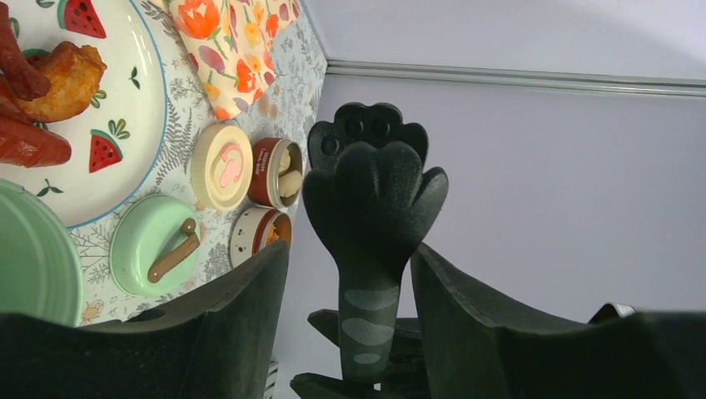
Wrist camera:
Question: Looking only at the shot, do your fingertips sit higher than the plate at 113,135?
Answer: no

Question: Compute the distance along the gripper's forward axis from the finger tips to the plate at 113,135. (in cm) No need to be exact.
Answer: 16

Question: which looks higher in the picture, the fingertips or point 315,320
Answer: the fingertips

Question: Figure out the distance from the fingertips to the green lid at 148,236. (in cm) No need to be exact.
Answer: 28

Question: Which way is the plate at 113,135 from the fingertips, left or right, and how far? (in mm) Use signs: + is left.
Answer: 210

